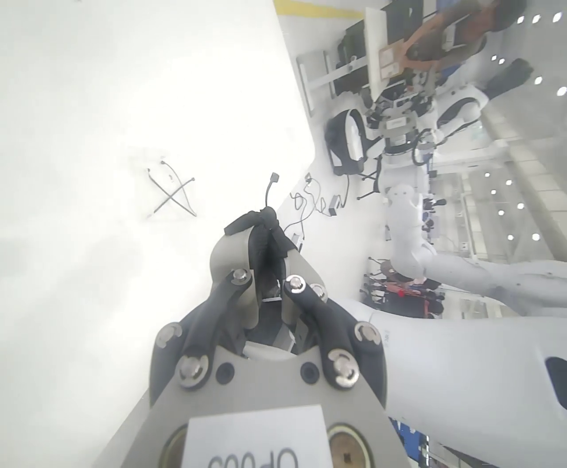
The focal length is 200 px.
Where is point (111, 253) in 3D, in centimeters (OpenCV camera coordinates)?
(-20.7, 2.7, 25.3)

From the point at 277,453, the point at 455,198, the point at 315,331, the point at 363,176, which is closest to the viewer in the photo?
the point at 277,453

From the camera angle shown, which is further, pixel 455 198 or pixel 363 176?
pixel 455 198

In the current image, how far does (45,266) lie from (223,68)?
41.9 centimetres

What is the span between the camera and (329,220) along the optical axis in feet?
8.071

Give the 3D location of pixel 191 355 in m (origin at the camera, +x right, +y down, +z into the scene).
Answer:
(-0.026, 0.038, 0.062)

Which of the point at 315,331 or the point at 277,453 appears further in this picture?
the point at 315,331

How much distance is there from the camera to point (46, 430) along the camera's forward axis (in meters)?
0.211

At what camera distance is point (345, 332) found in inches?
2.80

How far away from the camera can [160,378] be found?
2.44 inches

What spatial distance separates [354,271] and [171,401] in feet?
11.937

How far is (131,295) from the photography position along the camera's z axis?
27.1cm

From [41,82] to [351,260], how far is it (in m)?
3.433

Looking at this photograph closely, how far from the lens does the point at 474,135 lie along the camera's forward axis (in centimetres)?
446.8

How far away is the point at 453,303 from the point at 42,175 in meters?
5.354

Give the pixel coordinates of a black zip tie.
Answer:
[267, 190]

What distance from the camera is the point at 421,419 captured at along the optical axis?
36.1 cm

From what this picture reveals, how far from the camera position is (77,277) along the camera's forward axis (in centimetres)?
22.8
